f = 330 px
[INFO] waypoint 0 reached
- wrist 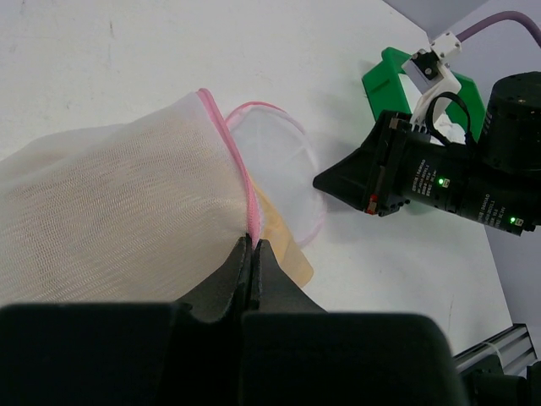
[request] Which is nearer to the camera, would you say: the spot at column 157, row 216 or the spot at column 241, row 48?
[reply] The spot at column 157, row 216
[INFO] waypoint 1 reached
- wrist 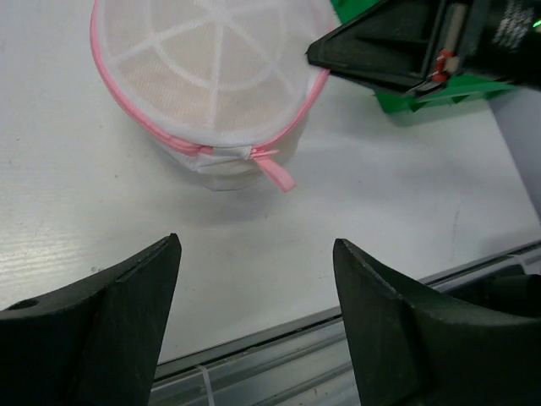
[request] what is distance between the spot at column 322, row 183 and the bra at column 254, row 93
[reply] 20.1 centimeters
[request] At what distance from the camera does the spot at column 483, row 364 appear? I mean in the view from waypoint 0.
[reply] 52.4 centimeters
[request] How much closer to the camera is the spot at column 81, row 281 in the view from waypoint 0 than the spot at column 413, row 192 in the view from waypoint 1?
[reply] 25.3 centimeters
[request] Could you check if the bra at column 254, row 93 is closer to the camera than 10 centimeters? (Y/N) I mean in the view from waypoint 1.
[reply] N
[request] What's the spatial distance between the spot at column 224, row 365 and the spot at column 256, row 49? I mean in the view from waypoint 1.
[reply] 25.5 centimeters
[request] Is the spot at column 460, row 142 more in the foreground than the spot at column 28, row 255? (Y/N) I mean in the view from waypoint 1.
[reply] N
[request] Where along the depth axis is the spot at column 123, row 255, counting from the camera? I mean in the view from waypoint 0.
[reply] 22.5 centimeters
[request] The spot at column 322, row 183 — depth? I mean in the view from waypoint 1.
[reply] 39.9 centimeters
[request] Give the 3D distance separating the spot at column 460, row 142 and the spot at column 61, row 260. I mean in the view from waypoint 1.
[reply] 59.9 centimeters
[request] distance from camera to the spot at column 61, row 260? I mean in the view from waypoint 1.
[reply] 25.8 centimeters
